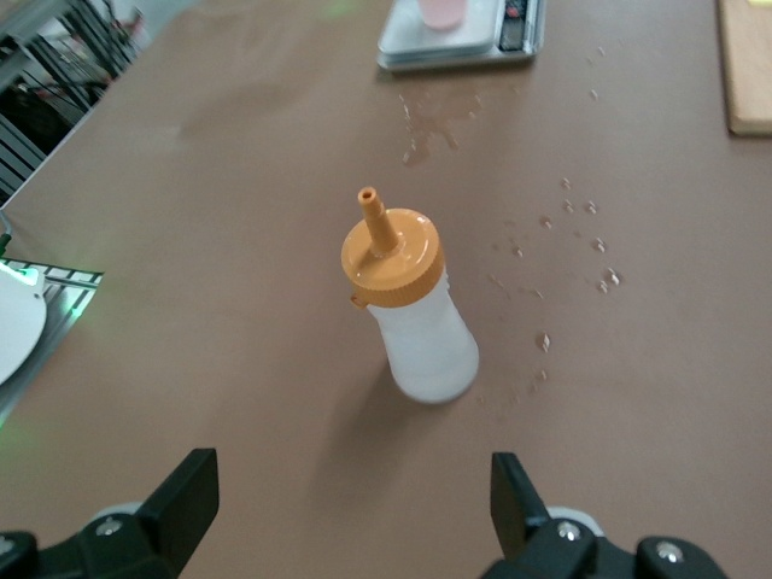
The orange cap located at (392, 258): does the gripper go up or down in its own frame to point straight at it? Up.
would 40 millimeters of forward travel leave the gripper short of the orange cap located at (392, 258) Yes.
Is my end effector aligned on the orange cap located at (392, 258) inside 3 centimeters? No.
